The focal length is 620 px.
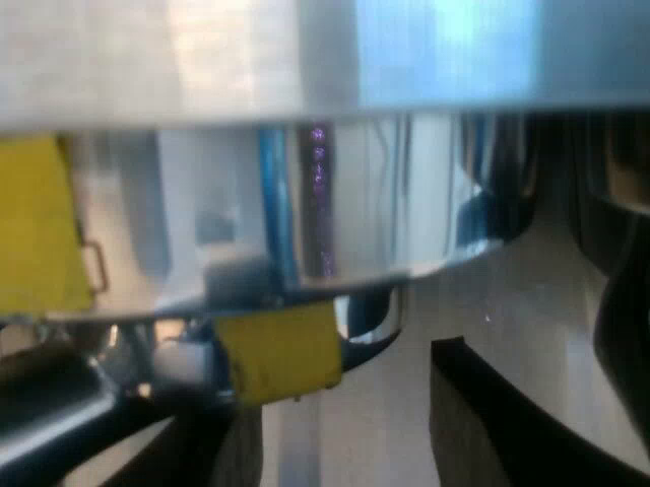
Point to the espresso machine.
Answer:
[406, 61]

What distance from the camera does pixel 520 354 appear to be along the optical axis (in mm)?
169

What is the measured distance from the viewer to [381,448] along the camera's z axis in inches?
6.79

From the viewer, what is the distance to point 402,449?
0.17 metres

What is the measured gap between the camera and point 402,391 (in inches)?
6.75

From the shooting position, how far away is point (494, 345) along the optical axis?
16.9cm

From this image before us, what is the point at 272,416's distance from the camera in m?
0.17
